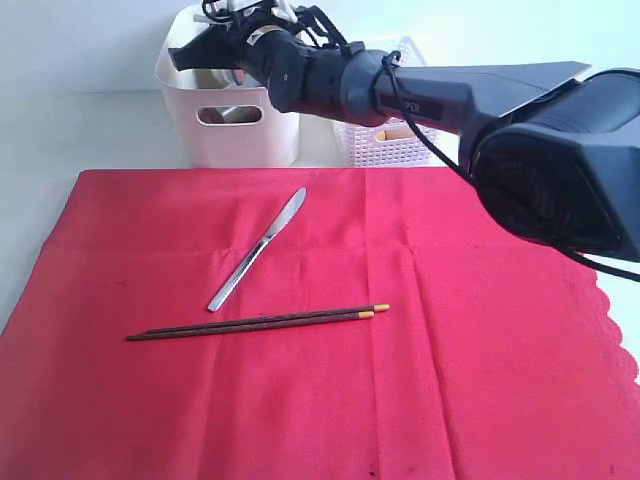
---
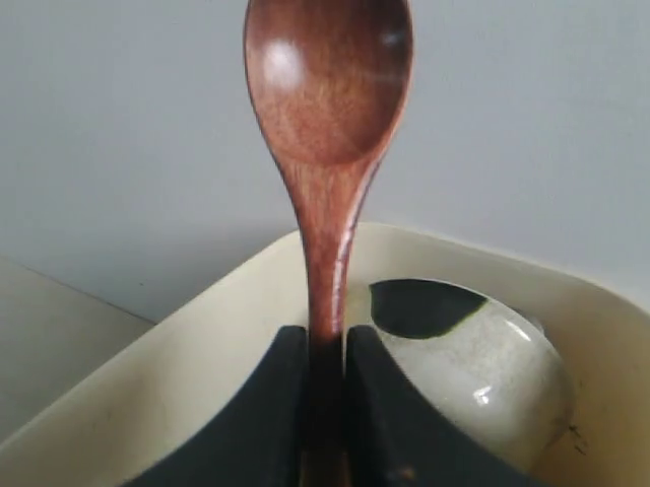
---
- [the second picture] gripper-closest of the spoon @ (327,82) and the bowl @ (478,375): the spoon
